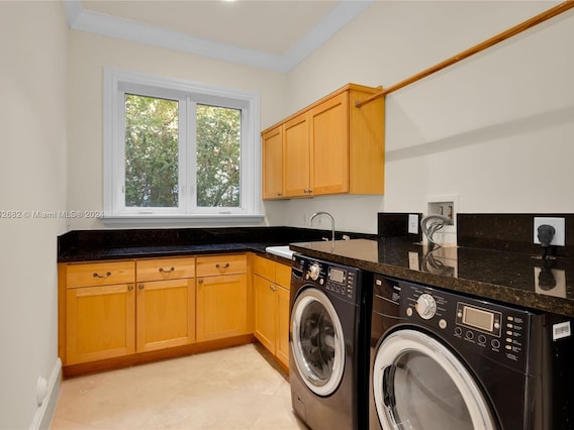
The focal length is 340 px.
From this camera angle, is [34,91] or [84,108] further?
[84,108]

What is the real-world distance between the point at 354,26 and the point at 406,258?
2048 mm

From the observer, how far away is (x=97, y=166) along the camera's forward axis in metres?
2.97

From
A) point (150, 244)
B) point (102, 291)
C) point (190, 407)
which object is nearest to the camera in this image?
point (190, 407)

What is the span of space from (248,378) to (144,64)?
9.19 feet

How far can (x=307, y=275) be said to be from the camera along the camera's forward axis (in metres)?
1.77

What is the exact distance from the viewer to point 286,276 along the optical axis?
7.63ft

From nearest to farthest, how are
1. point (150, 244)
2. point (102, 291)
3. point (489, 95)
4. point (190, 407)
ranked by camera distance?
1. point (489, 95)
2. point (190, 407)
3. point (102, 291)
4. point (150, 244)

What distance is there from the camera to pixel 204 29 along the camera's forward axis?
3053 millimetres

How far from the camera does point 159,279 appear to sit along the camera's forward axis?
2.65 metres

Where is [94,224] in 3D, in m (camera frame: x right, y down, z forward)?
(-1.63, 0.08, 2.95)

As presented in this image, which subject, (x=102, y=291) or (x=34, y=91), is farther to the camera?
(x=102, y=291)

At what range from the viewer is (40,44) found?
71.4 inches

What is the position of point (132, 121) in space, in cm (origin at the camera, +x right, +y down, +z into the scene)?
(-142, -86, 320)

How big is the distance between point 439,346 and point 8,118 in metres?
1.72

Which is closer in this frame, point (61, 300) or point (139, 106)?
point (61, 300)

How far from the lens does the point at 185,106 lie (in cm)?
337

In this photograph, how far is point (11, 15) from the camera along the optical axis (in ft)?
4.39

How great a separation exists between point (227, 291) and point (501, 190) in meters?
2.11

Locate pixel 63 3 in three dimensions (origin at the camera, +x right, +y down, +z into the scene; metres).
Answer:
(-1.65, -1.57, 2.58)

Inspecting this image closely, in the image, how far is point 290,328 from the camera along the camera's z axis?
1.92 metres

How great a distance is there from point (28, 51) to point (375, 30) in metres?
2.07

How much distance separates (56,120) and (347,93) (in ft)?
6.19
